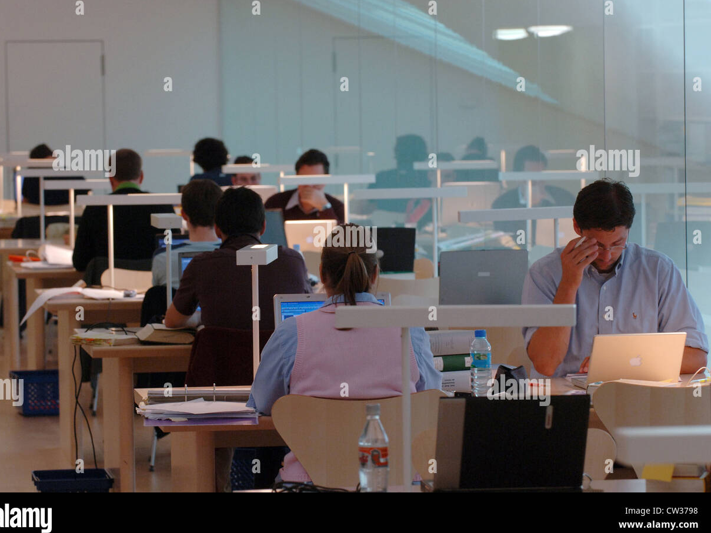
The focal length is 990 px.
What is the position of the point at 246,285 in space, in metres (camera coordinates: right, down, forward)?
(-0.36, 0.06, 3.27)

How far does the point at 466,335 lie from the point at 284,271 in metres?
0.84

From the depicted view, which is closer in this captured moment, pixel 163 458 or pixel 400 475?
pixel 400 475

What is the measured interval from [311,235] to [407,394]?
3.54 m

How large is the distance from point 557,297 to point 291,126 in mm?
6286

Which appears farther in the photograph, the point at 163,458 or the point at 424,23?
the point at 424,23

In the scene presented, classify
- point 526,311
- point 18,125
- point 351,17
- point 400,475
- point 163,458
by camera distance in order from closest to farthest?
point 526,311 < point 400,475 < point 163,458 < point 351,17 < point 18,125

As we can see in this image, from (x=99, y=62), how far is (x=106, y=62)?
0.25 feet

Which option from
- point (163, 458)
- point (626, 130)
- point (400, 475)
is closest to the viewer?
point (400, 475)

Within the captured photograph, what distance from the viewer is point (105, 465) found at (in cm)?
369

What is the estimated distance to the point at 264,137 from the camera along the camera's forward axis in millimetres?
9544

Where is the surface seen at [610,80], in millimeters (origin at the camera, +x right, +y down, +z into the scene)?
(1341, -979, 5204)

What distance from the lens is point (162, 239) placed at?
4183mm

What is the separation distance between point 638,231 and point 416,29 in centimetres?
278

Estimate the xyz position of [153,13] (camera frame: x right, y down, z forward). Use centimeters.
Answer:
(-211, -265, 1028)

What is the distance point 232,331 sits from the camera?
3.11 metres

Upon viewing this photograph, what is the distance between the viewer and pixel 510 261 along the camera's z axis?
3.08m

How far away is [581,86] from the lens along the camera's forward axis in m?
5.54

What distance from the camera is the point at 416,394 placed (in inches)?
84.0

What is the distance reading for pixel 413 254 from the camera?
514 cm

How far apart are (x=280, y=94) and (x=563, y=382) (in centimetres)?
677

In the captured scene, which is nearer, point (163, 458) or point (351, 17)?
point (163, 458)

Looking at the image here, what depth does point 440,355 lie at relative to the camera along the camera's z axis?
274cm
